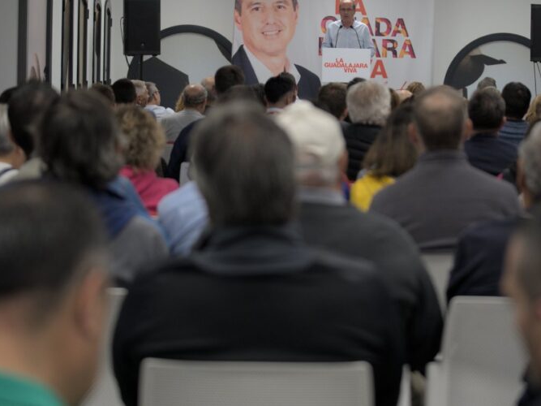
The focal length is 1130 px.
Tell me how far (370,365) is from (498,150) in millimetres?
3272

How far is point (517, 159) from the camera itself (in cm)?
520

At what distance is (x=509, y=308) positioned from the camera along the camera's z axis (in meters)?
2.70

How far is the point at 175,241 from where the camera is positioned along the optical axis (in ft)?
11.6

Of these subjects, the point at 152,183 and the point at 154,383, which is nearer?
the point at 154,383

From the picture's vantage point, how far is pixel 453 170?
11.9 feet

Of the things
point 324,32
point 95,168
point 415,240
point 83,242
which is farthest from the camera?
point 324,32

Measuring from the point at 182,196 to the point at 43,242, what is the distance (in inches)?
84.9

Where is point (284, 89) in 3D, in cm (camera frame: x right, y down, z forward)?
(9, -72, 722)

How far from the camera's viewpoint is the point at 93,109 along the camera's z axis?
2991mm

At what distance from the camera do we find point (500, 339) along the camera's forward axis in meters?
2.80

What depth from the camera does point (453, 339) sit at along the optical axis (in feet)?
9.19

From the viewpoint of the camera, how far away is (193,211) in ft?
11.5

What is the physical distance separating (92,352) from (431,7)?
16008 millimetres

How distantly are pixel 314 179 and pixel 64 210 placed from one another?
1343 millimetres

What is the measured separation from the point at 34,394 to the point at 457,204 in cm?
246

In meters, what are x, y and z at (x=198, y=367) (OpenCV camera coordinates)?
(-0.13, 0.29, 2.04)

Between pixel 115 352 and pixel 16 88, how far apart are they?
2977mm

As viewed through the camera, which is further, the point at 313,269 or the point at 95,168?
the point at 95,168

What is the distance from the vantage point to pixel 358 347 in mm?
2244

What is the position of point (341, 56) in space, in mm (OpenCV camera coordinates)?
(734, -1522, 11751)

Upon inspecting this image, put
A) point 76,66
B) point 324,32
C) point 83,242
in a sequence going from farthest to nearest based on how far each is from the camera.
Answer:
1. point 324,32
2. point 76,66
3. point 83,242

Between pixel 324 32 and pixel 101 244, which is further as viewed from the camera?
pixel 324 32
